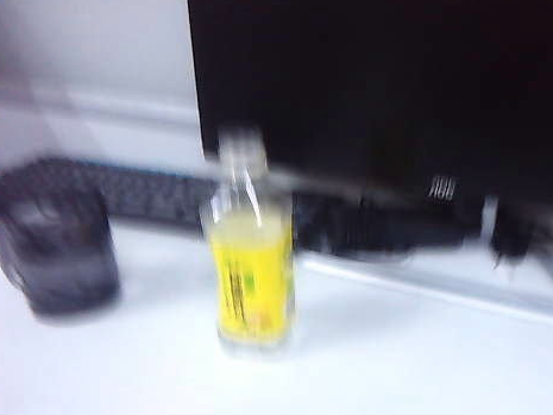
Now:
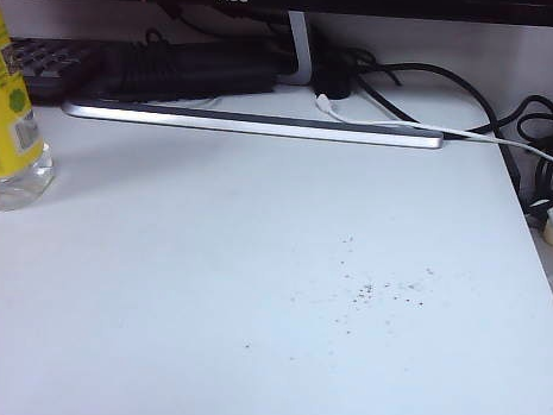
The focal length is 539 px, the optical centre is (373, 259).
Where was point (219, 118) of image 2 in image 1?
[419, 283]
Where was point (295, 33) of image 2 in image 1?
[485, 211]
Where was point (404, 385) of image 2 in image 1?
out of view
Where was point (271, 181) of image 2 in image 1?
[463, 356]
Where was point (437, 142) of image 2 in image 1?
out of view
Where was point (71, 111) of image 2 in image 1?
[302, 264]
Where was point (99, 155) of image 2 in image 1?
[326, 311]
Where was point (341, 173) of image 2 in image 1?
[523, 353]
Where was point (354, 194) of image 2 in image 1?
[536, 381]
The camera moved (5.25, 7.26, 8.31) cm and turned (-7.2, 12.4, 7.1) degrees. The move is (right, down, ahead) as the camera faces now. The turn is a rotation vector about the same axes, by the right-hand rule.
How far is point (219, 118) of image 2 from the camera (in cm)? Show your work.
Same point in image 1: (419, 283)
Lens distortion: small
With the camera's turn undone = (419, 283) rotated by (7.2, -12.4, -7.1) degrees = (300, 216)
Disparity in y = 216 − 118 = 98 px
Pixels from centre = 216 − 259 = -43 px
Depth = (focal length × move down − pixels from centre × move ahead) / disparity = (539 × 7.26 − (-43) × 8.31) / 98 = (3913.14 − (-357.33)) / 98 = 4270.47 / 98 = 43.6 cm
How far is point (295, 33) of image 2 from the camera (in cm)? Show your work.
Same point in image 1: (485, 211)
Lens distortion: small
With the camera's turn undone = (485, 211) rotated by (7.2, -12.4, -7.1) degrees = (357, 137)
Disparity in y = 137 − 33 = 104 px
Pixels from centre = 137 − 259 = -122 px
Depth = (focal length × move down − pixels from centre × move ahead) / disparity = (539 × 7.26 − (-122) × 8.31) / 104 = (3913.14 − (-1013.82)) / 104 = 4926.96 / 104 = 47.4 cm
